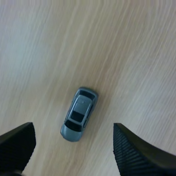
What's the car near x=78, y=114's width (cm)? Format: JSON
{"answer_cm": 2.5}
Estimate the physical length of the car near x=78, y=114 from the picture. Measure in cm. Format: JSON
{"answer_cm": 6.6}
Quick one: depth of the car near x=78, y=114 (cm)? Format: JSON
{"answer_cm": 15.7}
